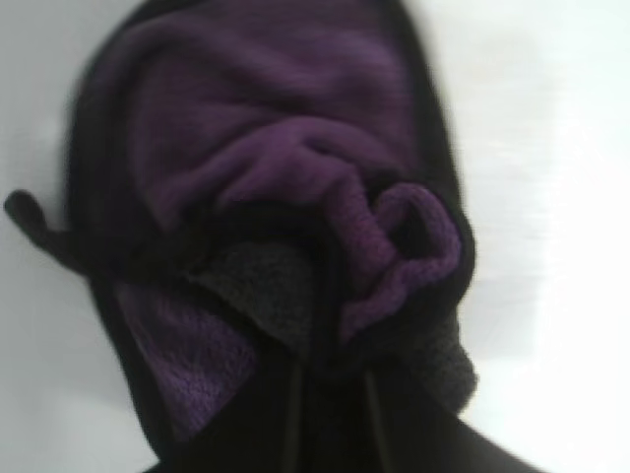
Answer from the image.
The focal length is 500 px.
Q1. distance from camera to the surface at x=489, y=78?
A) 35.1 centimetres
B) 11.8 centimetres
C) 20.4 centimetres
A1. B) 11.8 centimetres

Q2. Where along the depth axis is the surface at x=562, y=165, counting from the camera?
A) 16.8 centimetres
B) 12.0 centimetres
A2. B) 12.0 centimetres

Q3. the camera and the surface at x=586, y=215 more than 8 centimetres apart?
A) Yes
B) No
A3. A) Yes

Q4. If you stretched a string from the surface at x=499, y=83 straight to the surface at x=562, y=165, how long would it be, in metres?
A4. 0.024 metres

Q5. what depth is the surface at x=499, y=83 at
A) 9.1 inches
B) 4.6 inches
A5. B) 4.6 inches

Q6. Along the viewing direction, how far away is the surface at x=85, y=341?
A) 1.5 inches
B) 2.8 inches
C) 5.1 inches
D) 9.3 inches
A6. C) 5.1 inches

